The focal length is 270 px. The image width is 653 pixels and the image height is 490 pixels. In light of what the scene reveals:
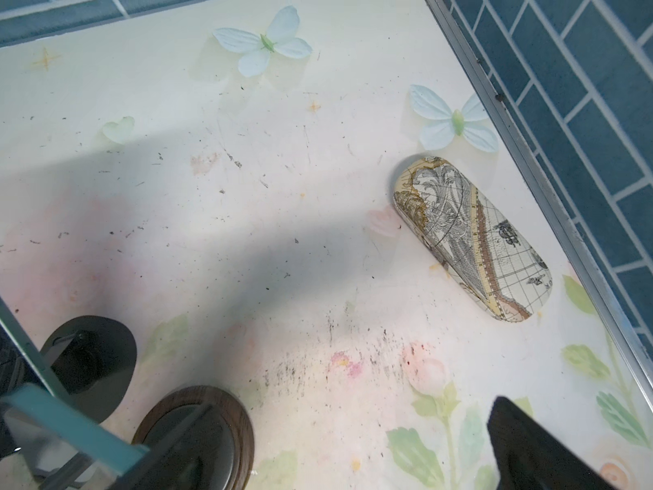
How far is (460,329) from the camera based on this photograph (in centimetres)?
23.6

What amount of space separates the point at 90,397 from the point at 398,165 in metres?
0.34

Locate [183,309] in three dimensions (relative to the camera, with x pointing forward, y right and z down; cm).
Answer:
(25.7, -12.6, 5.4)

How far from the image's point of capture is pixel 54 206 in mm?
298

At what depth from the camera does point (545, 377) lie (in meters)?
0.22

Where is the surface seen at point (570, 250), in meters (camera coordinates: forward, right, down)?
(0.252, 0.241, 0.005)

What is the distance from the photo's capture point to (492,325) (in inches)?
9.23

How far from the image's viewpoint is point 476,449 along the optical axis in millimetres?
207

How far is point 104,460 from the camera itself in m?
0.10

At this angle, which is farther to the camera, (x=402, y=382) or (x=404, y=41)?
(x=404, y=41)

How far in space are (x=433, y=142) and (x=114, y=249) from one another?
1.099 ft

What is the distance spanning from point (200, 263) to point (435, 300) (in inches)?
8.72

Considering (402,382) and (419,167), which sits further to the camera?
(419,167)

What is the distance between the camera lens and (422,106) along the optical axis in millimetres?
311

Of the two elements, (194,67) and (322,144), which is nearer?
(322,144)

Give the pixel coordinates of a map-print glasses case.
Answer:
(471, 237)

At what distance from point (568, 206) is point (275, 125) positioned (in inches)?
13.89

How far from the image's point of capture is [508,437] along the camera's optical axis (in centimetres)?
6.8
